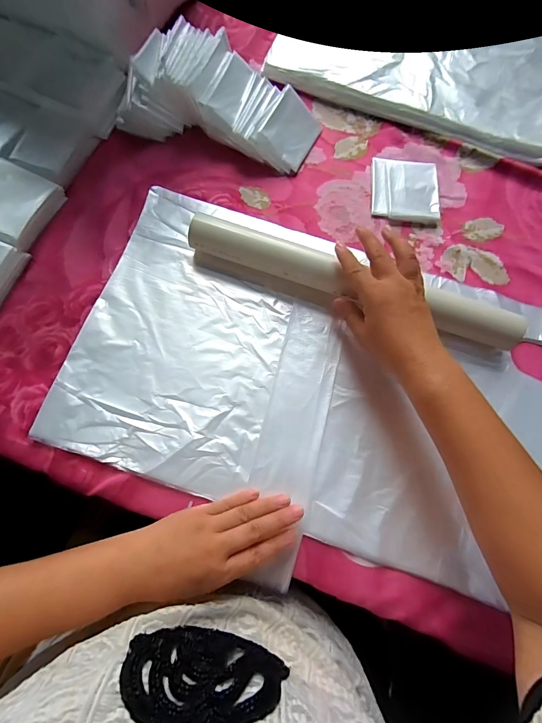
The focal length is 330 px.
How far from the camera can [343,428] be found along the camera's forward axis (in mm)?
339

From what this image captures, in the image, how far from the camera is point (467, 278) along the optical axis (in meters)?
0.391

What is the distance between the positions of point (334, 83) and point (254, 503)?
526mm

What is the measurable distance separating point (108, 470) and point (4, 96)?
45.4cm

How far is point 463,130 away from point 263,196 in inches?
10.88

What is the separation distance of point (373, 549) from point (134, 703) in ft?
0.688

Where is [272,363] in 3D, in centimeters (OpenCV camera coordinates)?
(0.1, 0.2, 35.4)

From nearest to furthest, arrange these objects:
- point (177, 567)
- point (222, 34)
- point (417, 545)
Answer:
1. point (177, 567)
2. point (417, 545)
3. point (222, 34)

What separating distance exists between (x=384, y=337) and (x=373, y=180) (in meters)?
0.243

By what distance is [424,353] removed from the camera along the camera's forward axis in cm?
28.1

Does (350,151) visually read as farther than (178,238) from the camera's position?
Yes

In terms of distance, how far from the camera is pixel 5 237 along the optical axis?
1.158 ft

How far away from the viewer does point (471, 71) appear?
463 millimetres

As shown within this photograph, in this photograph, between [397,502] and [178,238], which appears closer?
[397,502]

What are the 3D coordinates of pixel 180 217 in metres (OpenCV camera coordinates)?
(-0.107, -0.171, 0.396)

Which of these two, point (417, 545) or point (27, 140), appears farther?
point (27, 140)

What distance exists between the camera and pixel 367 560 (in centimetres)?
30.8

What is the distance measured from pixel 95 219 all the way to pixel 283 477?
360mm

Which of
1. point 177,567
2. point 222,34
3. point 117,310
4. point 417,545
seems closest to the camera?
point 177,567

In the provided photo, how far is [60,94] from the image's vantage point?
36.9 cm

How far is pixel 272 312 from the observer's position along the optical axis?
370 millimetres

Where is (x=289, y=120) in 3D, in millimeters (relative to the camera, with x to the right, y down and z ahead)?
(23, -298, 413)

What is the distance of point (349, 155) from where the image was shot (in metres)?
0.434
